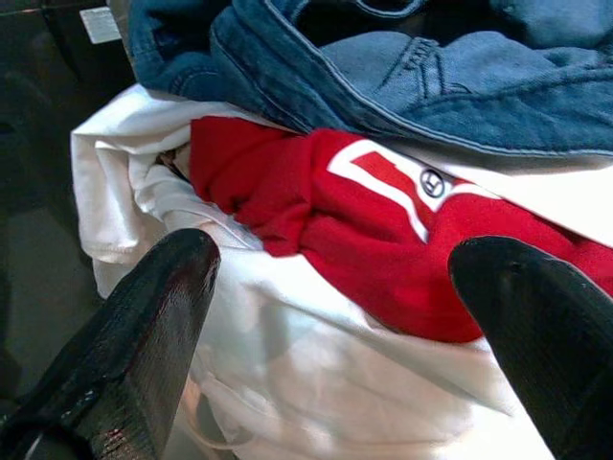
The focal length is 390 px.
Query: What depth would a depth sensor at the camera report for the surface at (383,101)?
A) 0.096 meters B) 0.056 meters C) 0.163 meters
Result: C) 0.163 meters
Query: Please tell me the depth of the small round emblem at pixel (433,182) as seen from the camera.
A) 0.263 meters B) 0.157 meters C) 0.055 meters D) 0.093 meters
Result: B) 0.157 meters
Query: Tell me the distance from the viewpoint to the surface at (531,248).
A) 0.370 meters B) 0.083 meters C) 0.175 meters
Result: B) 0.083 meters
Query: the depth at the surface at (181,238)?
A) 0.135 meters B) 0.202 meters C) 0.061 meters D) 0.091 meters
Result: D) 0.091 meters
